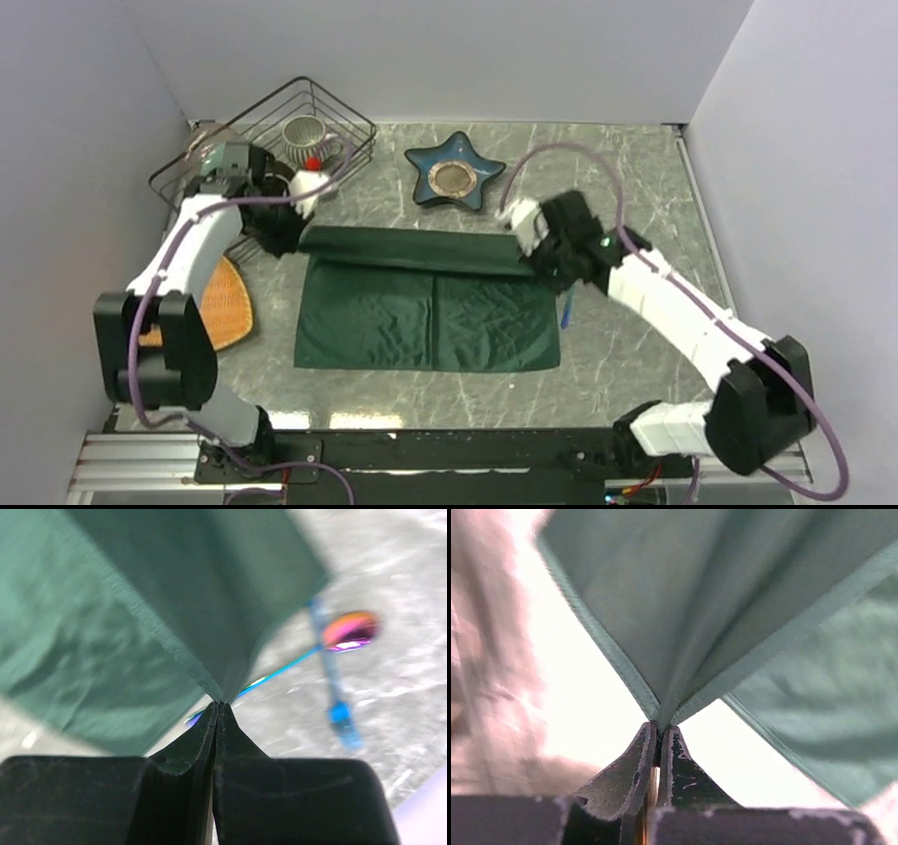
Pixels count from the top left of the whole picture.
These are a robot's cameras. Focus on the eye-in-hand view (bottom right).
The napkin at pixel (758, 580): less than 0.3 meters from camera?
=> yes
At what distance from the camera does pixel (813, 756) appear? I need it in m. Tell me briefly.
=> Pixel (813, 756) is at a depth of 0.269 meters.
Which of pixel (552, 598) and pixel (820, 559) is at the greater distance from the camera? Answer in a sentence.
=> As for pixel (552, 598) and pixel (820, 559), the farther away is pixel (552, 598).
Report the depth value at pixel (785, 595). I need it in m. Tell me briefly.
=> Pixel (785, 595) appears at a camera distance of 0.168 meters.
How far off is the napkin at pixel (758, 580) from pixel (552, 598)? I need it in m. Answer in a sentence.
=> Taking depth into account, pixel (552, 598) and the napkin at pixel (758, 580) are 0.141 meters apart.
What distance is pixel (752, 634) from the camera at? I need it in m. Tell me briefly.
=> The scene depth at pixel (752, 634) is 0.168 meters.
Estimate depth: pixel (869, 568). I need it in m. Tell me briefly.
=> From the lens, pixel (869, 568) is about 0.167 meters away.
